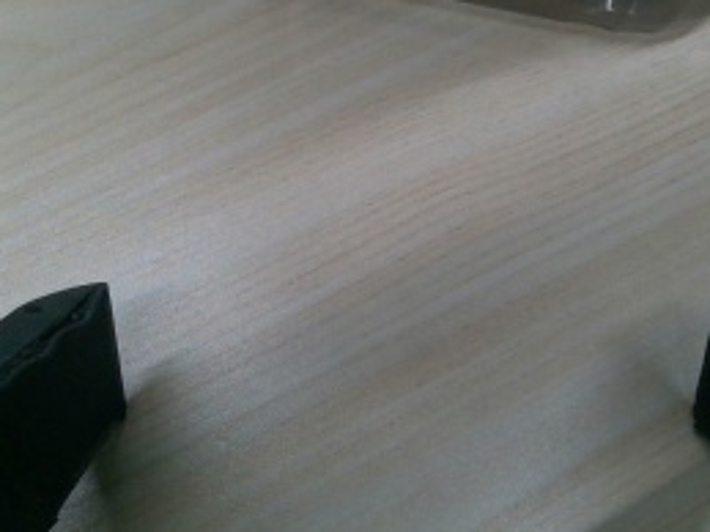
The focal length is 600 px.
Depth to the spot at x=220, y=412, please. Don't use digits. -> One hundred two millimetres
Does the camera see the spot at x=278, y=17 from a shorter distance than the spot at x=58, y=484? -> No
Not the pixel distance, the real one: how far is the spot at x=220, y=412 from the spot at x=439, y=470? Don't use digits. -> Thirty-nine millimetres
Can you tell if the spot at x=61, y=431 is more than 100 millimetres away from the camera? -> No
